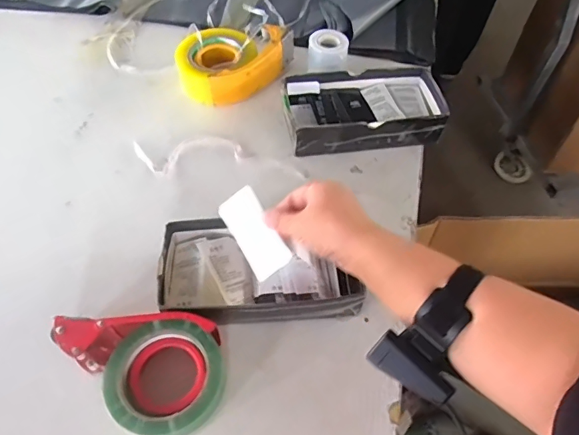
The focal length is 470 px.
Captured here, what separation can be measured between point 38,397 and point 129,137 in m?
0.35

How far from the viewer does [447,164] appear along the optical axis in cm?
190.6

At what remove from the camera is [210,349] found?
45.6 centimetres

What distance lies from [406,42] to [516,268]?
595 mm

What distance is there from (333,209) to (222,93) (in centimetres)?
34.3

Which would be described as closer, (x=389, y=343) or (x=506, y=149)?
(x=389, y=343)

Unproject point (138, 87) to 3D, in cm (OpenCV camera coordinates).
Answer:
(-23.1, -19.9, 74.0)

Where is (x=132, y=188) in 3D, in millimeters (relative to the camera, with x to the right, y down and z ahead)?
(-204, -38, 633)

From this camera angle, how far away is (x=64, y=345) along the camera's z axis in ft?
1.47

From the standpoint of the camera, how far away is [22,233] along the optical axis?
592 millimetres

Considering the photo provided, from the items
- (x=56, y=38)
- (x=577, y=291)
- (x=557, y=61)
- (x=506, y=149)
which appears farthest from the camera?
(x=506, y=149)

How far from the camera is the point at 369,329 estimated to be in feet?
1.72

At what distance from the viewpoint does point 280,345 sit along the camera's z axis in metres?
0.50

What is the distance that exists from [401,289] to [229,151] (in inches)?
14.27

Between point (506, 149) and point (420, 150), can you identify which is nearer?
point (420, 150)

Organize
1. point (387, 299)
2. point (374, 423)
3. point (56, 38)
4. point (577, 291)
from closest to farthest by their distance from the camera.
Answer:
point (387, 299)
point (374, 423)
point (56, 38)
point (577, 291)

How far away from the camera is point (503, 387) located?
1.155 ft

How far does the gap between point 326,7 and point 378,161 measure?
35.9cm

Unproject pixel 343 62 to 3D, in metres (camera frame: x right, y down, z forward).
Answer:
(0.084, -0.239, 0.724)

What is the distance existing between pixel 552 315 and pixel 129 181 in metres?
0.52

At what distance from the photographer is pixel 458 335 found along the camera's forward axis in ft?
1.19

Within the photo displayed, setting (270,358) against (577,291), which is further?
(577,291)

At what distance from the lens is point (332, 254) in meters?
0.42
